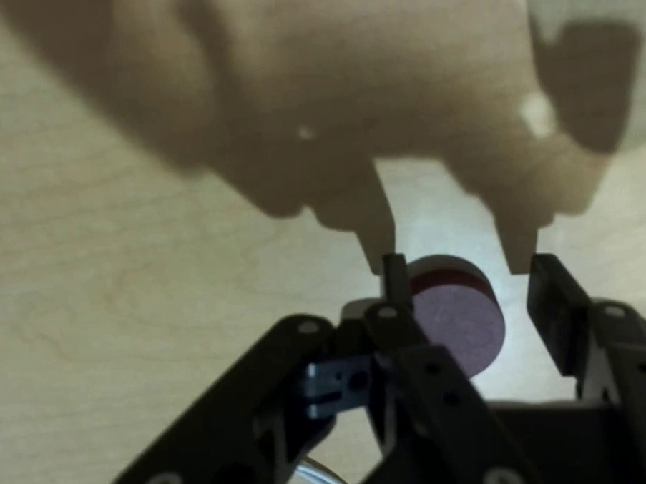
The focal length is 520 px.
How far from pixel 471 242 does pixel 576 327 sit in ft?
0.186

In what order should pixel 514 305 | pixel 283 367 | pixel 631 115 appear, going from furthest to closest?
pixel 514 305
pixel 631 115
pixel 283 367

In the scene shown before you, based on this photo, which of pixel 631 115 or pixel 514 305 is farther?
pixel 514 305

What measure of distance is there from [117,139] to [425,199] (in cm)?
10.1

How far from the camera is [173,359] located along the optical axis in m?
0.204

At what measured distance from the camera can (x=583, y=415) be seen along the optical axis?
0.295ft

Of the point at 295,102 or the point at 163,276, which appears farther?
the point at 163,276

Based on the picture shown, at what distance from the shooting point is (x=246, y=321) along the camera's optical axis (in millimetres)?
196

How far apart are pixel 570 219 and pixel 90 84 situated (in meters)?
0.160

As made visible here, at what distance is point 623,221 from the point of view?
0.170 metres

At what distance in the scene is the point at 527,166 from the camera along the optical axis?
16.7cm

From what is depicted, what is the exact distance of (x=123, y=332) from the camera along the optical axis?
0.659 ft

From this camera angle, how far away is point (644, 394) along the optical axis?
8.5cm

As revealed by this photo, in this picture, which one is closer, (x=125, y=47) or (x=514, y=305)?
(x=125, y=47)

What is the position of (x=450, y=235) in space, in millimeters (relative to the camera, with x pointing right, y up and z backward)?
(44, 2, -177)

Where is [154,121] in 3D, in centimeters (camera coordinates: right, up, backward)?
(-5.2, 3.8, -17.1)

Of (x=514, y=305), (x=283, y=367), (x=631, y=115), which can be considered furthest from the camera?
(x=514, y=305)

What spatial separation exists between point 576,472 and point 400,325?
0.050 metres

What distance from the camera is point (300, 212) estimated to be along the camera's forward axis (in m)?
0.179

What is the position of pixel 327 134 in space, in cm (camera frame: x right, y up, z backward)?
(0.2, 3.4, -16.9)

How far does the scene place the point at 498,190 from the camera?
17.0cm

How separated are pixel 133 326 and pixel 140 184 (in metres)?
0.054
